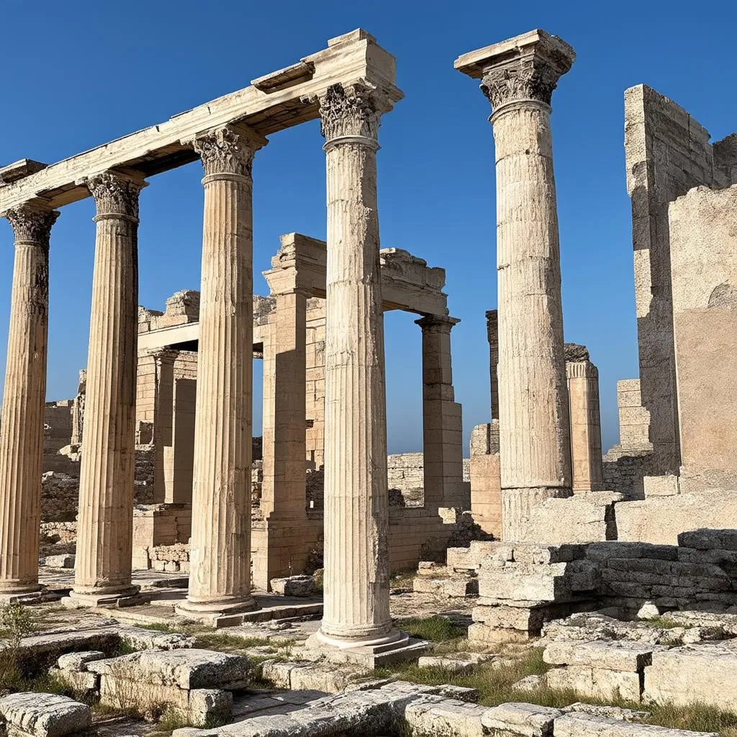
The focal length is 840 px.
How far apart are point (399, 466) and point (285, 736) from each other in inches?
1081

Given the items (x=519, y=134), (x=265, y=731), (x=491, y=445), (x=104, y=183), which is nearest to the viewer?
(x=265, y=731)

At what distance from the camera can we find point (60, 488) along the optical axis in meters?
25.6

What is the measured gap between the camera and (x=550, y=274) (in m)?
12.2

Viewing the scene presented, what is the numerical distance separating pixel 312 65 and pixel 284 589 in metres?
8.99

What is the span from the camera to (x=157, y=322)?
27.0 m

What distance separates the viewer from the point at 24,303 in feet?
53.2

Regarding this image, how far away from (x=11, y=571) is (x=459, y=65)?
11.7 m

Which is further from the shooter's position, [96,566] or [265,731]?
[96,566]

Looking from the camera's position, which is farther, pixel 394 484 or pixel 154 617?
pixel 394 484

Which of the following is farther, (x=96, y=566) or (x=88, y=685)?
(x=96, y=566)

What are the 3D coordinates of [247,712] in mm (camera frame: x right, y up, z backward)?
(-1094, -3125, -7652)

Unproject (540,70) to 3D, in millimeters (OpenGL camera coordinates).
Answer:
(2518, 4358, -12320)

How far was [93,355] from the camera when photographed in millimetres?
14852

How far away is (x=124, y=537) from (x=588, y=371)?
40.3 ft

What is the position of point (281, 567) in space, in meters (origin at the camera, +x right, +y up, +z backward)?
(-1.78, -4.10, -17.36)

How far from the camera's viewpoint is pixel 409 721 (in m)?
6.80

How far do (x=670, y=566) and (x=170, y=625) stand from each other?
266 inches

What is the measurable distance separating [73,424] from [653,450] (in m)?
24.4

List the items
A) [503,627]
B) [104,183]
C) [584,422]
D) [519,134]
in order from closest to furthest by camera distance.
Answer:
[503,627]
[519,134]
[104,183]
[584,422]

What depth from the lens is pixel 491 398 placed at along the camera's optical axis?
1094 inches

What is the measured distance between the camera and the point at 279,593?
51.3 ft

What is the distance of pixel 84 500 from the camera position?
14.4m
